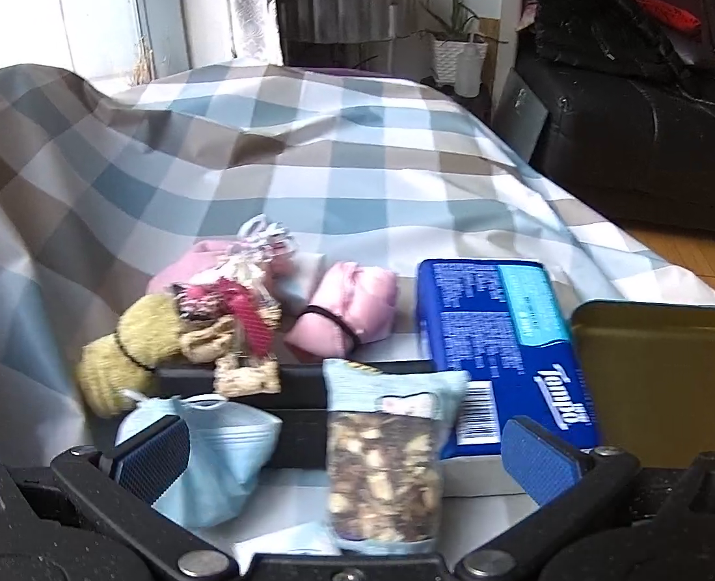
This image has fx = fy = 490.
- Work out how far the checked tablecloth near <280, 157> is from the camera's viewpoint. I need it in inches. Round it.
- about 22 in
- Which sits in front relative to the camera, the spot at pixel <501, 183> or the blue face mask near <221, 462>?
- the blue face mask near <221, 462>
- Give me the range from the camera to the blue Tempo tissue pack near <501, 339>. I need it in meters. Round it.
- about 0.28 m
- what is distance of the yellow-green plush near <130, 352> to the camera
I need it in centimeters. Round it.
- about 28 cm
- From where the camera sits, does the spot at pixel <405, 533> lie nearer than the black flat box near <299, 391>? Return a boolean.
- true
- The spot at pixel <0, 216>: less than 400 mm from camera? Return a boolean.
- true
